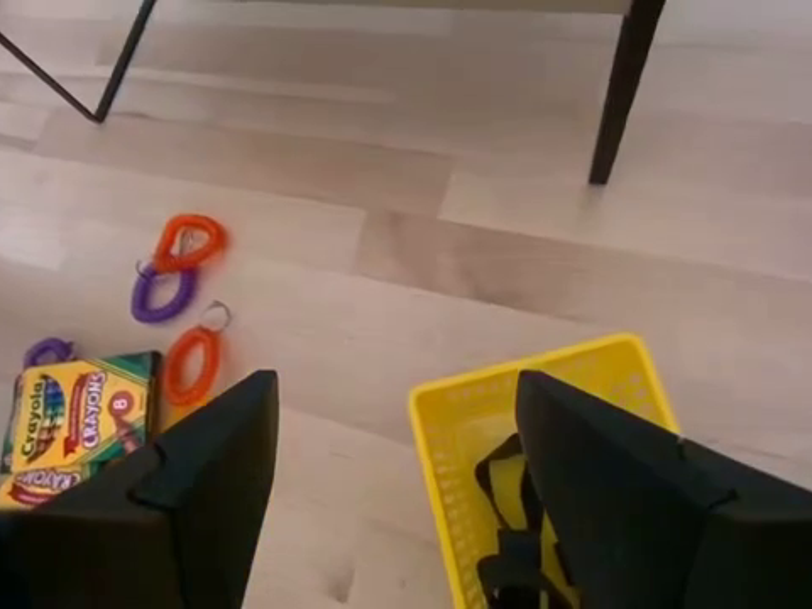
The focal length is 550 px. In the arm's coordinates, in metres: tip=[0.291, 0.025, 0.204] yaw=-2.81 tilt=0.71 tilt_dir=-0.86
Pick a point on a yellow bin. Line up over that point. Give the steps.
Yellow bin: pixel (466, 459)
Spot straight below the gripper: (490, 439)
Offset right in the image ≈ -0.013 m
Offset up in the image ≈ -0.010 m
Image right, in the arm's axes = (cos(yaw), sin(yaw)) = (cos(-2.81), sin(-2.81)) = (-0.946, -0.326)
Image up, in the arm's axes = (-sin(yaw), cos(yaw)) = (0.326, -0.946)
Move = offset right · image right + offset up · image up = -0.013 · (-0.946, -0.326) + (-0.010) · (0.326, -0.946) = (0.009, 0.014) m
Goal = tip + move = (0.291, 0.025) + (0.009, 0.014) = (0.300, 0.039) m
Distance to move = √(0.009² + 0.014²) = 0.017 m
Lined up already (within 0.02 m)? 0.017 < 0.02, so yes
